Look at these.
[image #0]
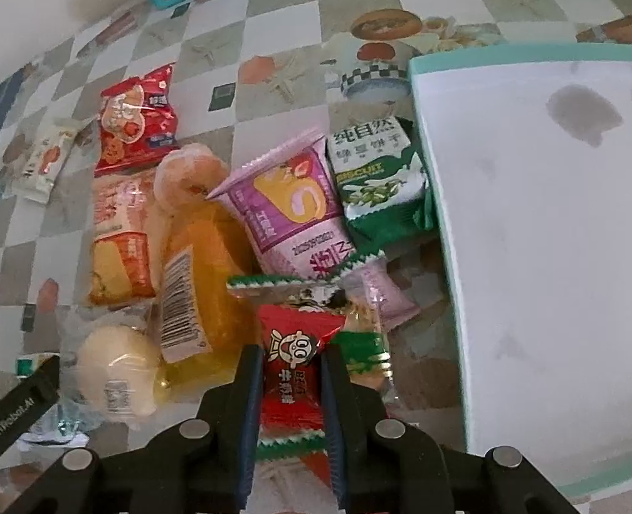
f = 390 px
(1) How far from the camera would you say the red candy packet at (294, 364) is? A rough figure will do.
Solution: Looks like 116 mm.
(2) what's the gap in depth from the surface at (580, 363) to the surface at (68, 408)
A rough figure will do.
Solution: 43 mm behind.
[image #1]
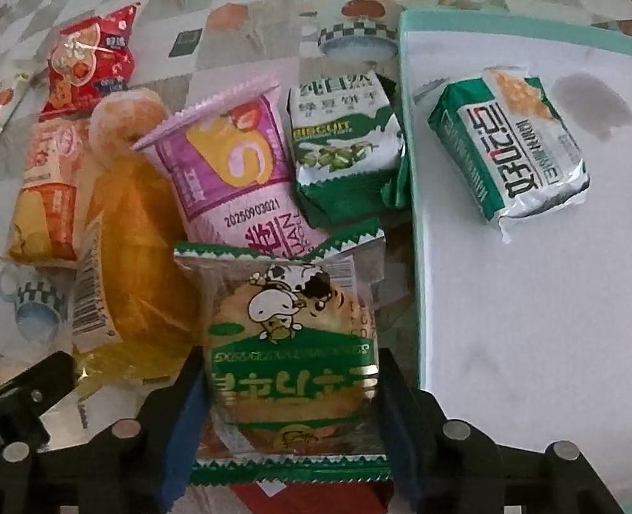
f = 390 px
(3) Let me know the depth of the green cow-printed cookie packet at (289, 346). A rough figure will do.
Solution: 98 mm or so.
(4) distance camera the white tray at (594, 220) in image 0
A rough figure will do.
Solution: 168 mm or so.
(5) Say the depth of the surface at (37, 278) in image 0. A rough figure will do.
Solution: Around 264 mm.
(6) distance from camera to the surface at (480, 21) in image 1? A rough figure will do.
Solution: Maybe 154 mm.
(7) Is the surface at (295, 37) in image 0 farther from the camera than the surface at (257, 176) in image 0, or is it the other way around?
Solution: I'd go with the surface at (295, 37) in image 0.
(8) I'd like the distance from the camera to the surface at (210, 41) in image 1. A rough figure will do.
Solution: Estimated at 211 mm.
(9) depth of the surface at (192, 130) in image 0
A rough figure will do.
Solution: Somewhere near 261 mm.
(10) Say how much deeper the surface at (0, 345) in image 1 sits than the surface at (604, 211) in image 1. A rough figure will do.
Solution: Looks like 33 mm.
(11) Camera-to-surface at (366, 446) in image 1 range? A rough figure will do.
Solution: Around 100 mm.
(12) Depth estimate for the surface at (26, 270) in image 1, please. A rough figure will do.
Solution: Roughly 188 mm from the viewpoint.
